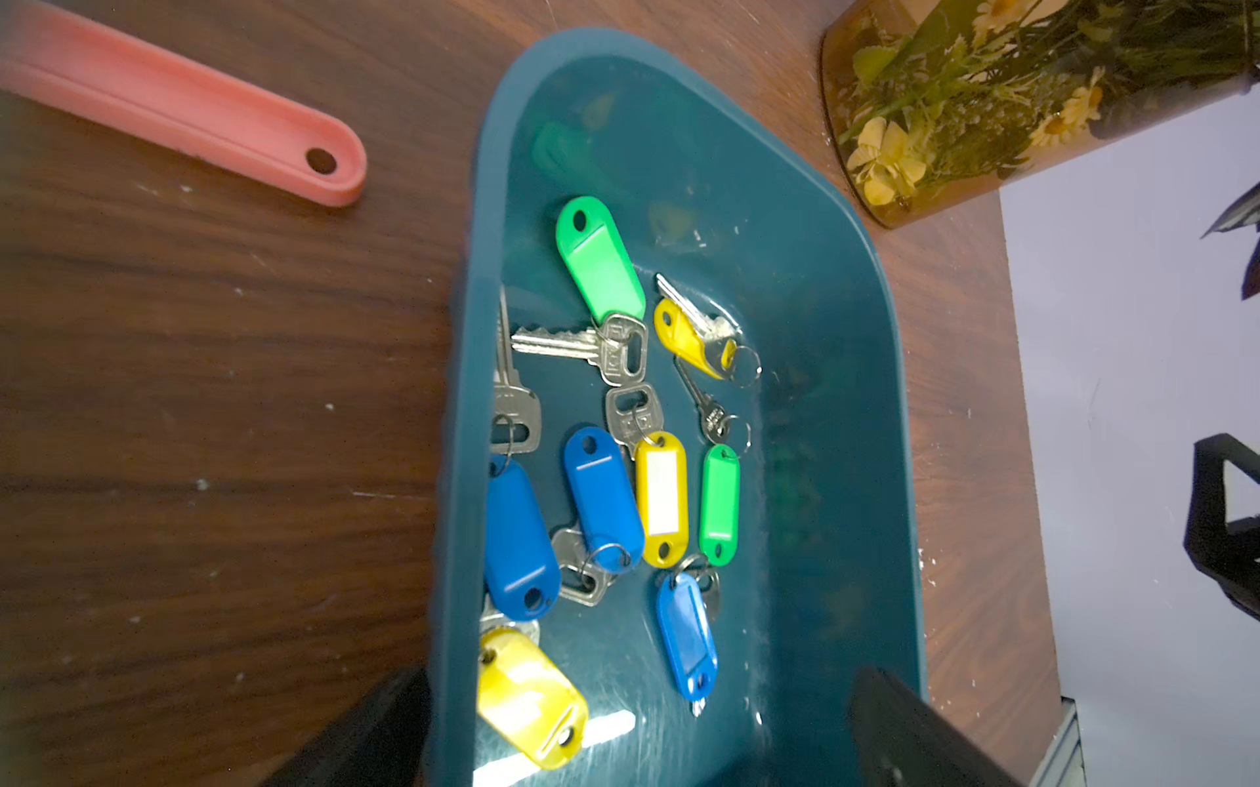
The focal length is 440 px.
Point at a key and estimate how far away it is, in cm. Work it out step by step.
Pixel: (614, 490)
Edges: (576, 508), (632, 492)
Size in the image = sqrt((632 - 576)^2 + (508 - 492)^2) = 58 px
Real size ≈ 2.1 cm
Depth = focal length * real size / size in the image = 440 * 2.1 / 58 = 15.9 cm
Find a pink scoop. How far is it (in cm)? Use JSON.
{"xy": [184, 102], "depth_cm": 10.0}
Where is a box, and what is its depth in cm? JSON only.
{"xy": [804, 307], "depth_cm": 18.8}
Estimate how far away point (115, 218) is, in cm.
9.5
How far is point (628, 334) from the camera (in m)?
0.166
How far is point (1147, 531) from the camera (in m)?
0.521
